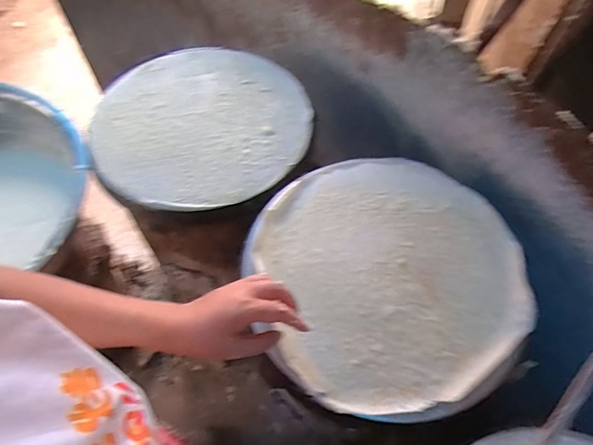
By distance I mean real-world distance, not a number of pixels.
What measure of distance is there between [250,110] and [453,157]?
1.278ft

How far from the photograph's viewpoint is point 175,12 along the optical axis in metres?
0.94

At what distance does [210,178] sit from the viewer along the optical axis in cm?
63.9

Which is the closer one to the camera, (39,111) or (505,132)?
(505,132)

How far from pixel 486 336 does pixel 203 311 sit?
1.128ft

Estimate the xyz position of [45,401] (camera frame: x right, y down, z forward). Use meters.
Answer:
(-0.159, 0.114, 0.255)

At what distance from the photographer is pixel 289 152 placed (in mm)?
658

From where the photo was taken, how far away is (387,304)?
20.21 inches

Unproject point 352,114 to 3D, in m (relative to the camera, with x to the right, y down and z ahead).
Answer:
(0.127, -0.245, 0.914)

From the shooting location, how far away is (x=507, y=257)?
548 mm

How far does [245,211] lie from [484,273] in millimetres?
354

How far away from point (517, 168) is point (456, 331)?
298 millimetres

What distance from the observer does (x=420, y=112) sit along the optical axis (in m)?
0.76

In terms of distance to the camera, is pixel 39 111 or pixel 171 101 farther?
pixel 39 111

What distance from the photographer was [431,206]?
1.957 feet

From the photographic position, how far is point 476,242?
562 millimetres

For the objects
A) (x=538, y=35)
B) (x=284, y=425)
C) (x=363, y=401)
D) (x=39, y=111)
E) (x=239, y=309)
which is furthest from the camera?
(x=284, y=425)

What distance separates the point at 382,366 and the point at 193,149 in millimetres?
443

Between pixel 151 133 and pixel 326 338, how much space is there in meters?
0.45

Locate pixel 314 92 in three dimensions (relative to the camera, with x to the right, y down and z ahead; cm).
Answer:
(4.3, -30.7, 95.0)

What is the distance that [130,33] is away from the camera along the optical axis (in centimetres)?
105.4

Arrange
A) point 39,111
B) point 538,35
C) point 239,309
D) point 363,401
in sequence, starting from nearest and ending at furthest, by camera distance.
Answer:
point 239,309 < point 363,401 < point 538,35 < point 39,111

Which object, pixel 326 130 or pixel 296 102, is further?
pixel 326 130
